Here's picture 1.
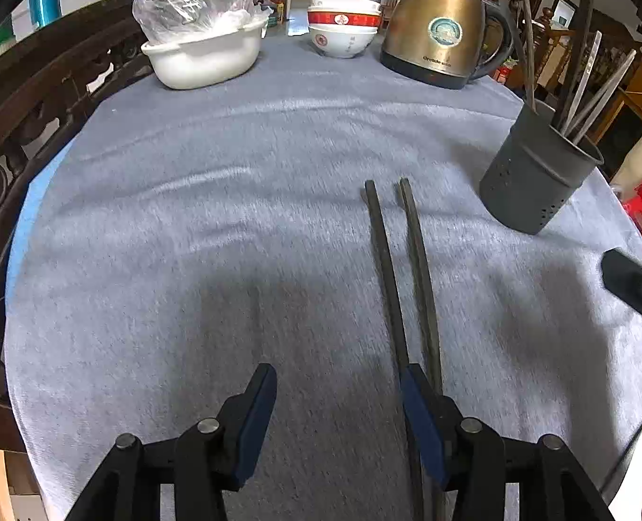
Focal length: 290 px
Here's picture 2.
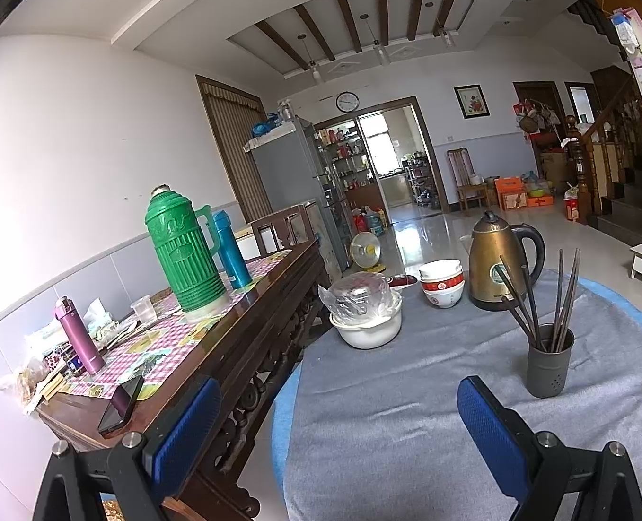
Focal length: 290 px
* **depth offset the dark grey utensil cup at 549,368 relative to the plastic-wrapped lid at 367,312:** -32 centimetres
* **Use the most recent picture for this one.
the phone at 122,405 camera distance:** 35 centimetres
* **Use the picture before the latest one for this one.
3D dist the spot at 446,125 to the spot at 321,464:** 35 centimetres
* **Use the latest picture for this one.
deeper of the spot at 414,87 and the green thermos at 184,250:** The spot at 414,87
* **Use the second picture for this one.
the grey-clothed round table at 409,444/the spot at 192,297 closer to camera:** The grey-clothed round table at 409,444
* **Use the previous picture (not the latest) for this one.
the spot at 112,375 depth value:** 13 centimetres
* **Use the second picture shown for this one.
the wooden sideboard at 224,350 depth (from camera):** 51 centimetres
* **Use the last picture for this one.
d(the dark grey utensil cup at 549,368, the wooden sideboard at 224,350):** 57 centimetres
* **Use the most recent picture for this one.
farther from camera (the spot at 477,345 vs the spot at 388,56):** The spot at 388,56
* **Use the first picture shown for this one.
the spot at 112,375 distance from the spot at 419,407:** 17 centimetres
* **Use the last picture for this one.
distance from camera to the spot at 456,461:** 31 centimetres
